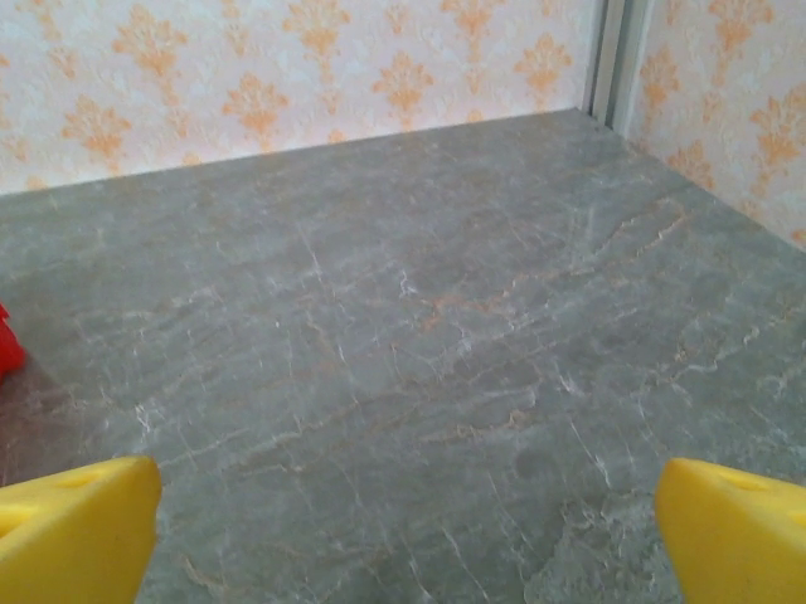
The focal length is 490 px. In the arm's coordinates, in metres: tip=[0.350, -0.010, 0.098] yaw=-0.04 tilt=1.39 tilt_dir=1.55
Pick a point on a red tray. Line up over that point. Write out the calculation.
Red tray: at (13, 355)
Spot straight below the gripper: below the picture
Error right in the picture ≈ -0.208 m
Error up in the picture ≈ 0.129 m
Picture right, in the arm's axes = (cos(yaw), sin(yaw)) = (cos(-0.04), sin(-0.04)) = (0.999, -0.040)
Picture up, in the arm's axes = (-sin(yaw), cos(yaw)) = (0.040, 0.999)
Move = error right × picture right + error up × picture up = -0.208 × (0.999, -0.040) + 0.129 × (0.040, 0.999) = (-0.203, 0.137) m
Target = tip + move = (0.350, -0.010) + (-0.203, 0.137) = (0.147, 0.127) m
Length of the move = √((-0.203)² + 0.137²) = 0.245 m
Already lined up (within 0.02 m)? 0.245 ≥ 0.02, so no
